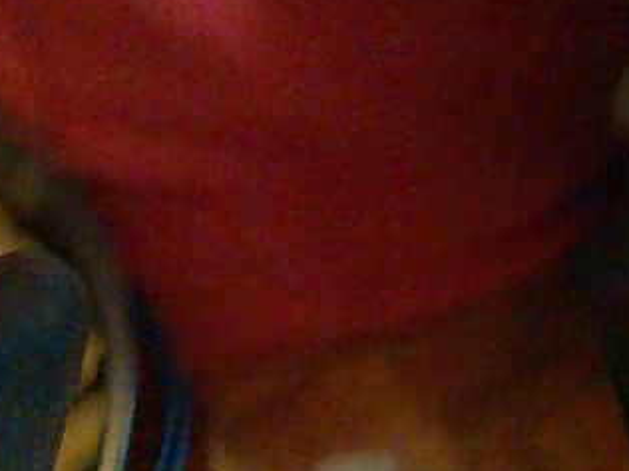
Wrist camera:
the depth at the surface at (257,42) (centimetres)? Reply in plain English.
Approximately 24.7 centimeters.

Where along the depth axis is the surface at (66,179), counting from the camera (centimetres)? Reply in plain English.
Roughly 28.5 centimeters.

Give me the range from the camera to the surface at (359,159). (in centimetres) Reply in plain English.
Roughly 31.8 centimeters.

What's the as-the-crow-flies distance from the surface at (66,179) to the surface at (628,382) (centimetres)? Reply in plain English.
Looks like 23.2 centimeters.

